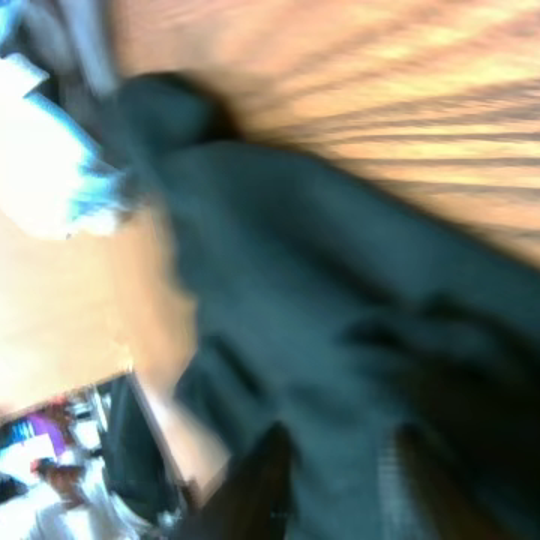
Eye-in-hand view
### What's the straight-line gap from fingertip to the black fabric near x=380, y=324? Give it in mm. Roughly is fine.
That's about 59 mm.

